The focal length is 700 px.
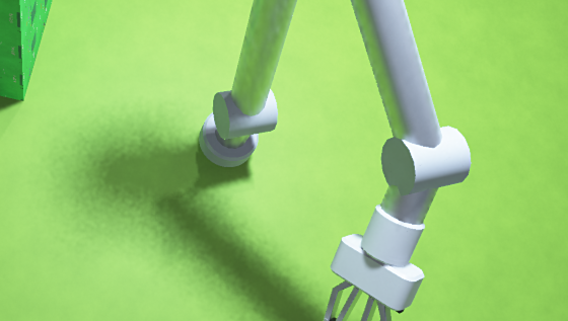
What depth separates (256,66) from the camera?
909mm

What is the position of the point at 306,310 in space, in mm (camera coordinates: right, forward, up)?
(34, 1058, -225)

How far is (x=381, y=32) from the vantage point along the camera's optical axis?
29.08 inches

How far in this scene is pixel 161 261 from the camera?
1.014 meters

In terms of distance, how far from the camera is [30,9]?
35.42 inches

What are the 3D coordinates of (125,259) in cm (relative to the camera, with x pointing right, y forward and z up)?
(-22.8, 99.8, -14.3)

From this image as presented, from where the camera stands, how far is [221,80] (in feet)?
3.790

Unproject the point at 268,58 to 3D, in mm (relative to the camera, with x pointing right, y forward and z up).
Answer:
(-20, 898, 131)

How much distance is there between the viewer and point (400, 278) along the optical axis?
81.7 cm

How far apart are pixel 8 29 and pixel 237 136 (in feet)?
1.112

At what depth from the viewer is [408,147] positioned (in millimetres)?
780

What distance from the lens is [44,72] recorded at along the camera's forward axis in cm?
106.1

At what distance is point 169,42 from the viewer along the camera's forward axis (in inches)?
45.30
